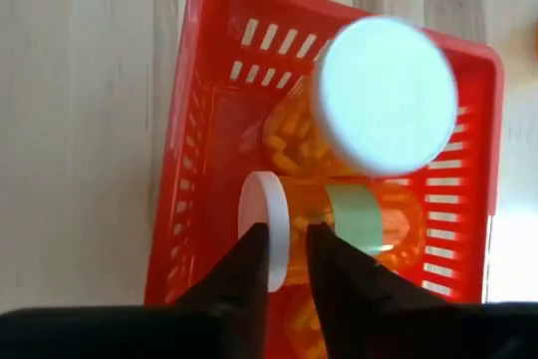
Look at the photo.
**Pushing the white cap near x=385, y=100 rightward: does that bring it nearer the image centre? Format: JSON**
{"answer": "no"}

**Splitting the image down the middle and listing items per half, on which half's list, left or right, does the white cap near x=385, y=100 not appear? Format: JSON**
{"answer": "left"}

